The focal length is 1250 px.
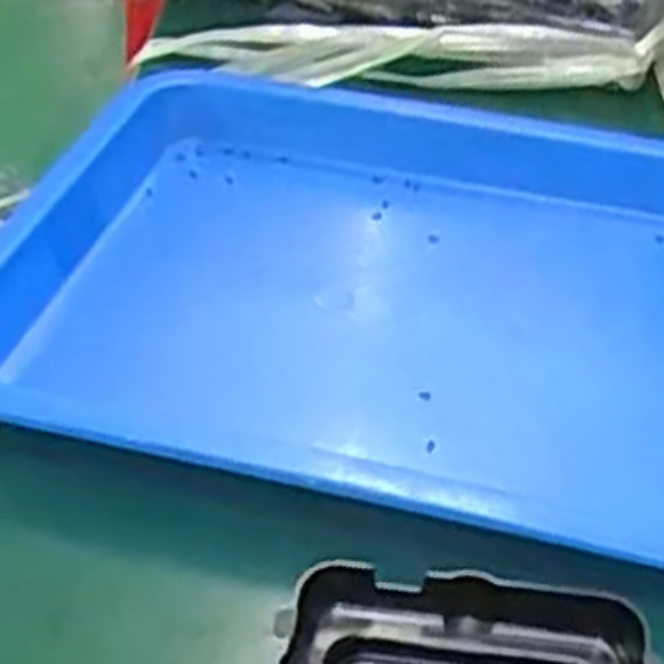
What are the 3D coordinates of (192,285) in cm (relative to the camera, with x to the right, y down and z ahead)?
(-6.3, -2.1, 56.8)

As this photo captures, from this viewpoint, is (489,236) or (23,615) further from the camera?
(489,236)

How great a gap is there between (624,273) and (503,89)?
17.4 centimetres

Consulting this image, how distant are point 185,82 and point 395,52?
119mm

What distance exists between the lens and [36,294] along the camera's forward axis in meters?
0.536

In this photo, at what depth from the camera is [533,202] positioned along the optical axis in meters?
0.609

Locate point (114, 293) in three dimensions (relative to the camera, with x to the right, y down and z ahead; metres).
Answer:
(-0.096, -0.017, 0.554)

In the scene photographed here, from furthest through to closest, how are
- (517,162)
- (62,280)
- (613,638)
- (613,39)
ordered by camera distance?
(613,39) → (517,162) → (62,280) → (613,638)

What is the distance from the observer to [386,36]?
2.243 feet

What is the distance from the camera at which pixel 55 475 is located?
0.456 meters

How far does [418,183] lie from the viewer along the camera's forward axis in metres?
0.615

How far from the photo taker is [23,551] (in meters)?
0.429

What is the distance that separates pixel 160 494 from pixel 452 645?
0.121 metres

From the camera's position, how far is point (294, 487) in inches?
17.76

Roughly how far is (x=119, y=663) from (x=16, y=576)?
5.3 cm

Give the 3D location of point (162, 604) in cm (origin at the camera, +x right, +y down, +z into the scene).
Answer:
(-5.5, 8.9, 40.9)

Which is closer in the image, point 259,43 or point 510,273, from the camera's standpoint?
point 510,273

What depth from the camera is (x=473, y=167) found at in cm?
61.8

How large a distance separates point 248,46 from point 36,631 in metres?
0.410

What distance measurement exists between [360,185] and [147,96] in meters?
0.112

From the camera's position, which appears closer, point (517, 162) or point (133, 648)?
point (133, 648)

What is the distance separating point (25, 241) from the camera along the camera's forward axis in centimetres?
50.9

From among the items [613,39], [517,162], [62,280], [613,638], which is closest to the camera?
[613,638]
